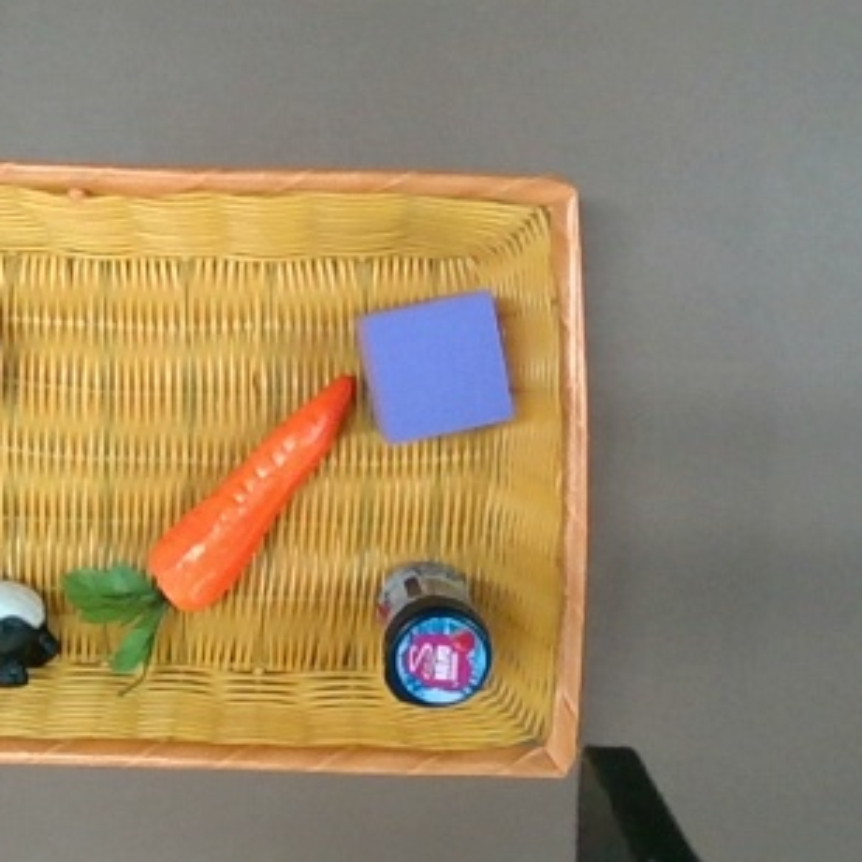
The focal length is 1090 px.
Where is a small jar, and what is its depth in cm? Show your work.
Location: (439, 647)
Edge pixels: (386, 639), (484, 627)
Apparent span = √((484 - 386)² + (639 - 627)²) = 99 px
Real span ≈ 4.4 cm
Distance from the camera = focal length × real span / apparent span = 1090 × 4.4 / 99 = 48.4 cm
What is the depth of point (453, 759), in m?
0.521
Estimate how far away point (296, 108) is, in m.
0.557
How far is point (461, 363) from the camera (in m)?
0.499
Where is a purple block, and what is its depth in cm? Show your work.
Location: (433, 357)
Edge pixels: (369, 381), (501, 354)
Apparent span = √((501 - 369)² + (381 - 354)²) = 135 px
Real span ≈ 6.2 cm
Distance from the camera = focal length × real span / apparent span = 1090 × 6.2 / 135 = 50.1 cm
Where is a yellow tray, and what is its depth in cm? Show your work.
Location: (169, 304)
Edge pixels: (144, 762), (157, 169)
Apparent span = √((157 - 144)² + (762 - 169)²) = 593 px
Real span ≈ 27.7 cm
Distance from the camera = focal length × real span / apparent span = 1090 × 27.7 / 593 = 50.9 cm
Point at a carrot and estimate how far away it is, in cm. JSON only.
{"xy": [209, 548], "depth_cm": 53.0}
